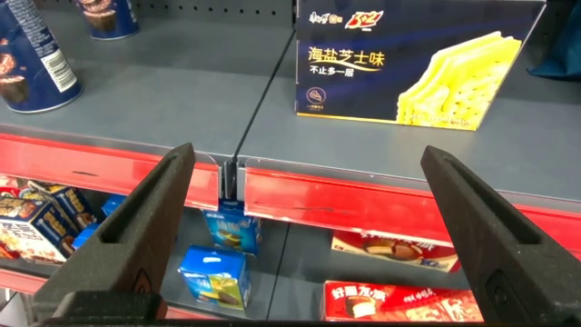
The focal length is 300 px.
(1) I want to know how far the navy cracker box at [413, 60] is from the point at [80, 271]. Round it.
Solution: They're about 10 inches apart.
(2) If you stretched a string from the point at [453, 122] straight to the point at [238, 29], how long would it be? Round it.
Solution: Around 13 inches, point to point.
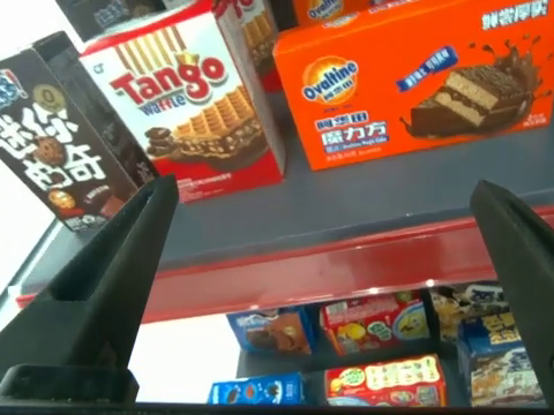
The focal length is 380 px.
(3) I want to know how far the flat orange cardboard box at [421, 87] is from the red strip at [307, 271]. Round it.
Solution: They're about 6 inches apart.
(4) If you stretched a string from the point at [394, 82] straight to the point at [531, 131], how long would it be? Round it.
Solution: Around 4 inches, point to point.
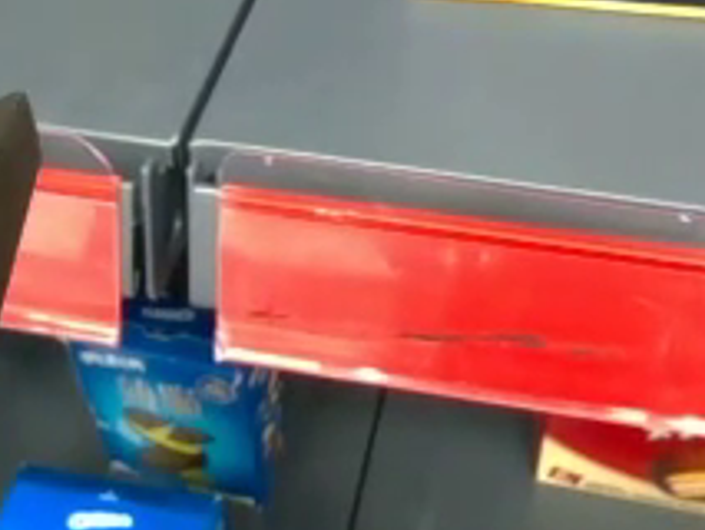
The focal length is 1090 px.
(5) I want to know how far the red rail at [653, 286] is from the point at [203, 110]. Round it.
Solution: They're about 4 inches apart.
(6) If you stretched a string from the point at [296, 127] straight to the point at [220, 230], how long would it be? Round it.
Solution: Around 1 inch, point to point.
